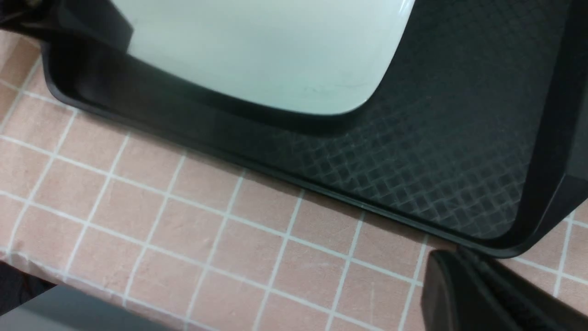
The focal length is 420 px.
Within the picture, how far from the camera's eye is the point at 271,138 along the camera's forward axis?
0.336 m

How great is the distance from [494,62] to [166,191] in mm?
290

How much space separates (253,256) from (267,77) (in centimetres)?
14.6

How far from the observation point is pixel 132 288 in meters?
0.314

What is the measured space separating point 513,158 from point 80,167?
0.344 m

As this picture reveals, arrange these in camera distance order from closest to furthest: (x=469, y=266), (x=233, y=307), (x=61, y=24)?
(x=469, y=266) → (x=61, y=24) → (x=233, y=307)

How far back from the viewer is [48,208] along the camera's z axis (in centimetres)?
32.7

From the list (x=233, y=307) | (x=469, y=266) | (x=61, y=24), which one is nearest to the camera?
(x=469, y=266)

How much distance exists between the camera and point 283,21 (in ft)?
1.171

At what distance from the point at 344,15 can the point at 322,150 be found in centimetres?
12.0

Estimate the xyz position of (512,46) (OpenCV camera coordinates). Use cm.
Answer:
(17.8, -10.7, 35.4)

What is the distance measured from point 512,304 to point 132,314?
0.293 metres

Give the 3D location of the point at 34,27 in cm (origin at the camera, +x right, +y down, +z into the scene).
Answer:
(-15.9, -8.6, 24.7)

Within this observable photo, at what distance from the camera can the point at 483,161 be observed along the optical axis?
0.331m

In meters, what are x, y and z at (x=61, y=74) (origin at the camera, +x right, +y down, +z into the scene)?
(-0.197, -0.081, 0.343)

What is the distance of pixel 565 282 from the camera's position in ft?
1.011

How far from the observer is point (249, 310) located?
30.8 cm

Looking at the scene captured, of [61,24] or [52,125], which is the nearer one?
[61,24]

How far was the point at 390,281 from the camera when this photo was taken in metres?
0.311

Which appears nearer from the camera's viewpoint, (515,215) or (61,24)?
(61,24)

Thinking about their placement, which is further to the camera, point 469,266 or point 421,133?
point 421,133

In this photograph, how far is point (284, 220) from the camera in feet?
1.063

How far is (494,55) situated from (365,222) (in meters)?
0.180
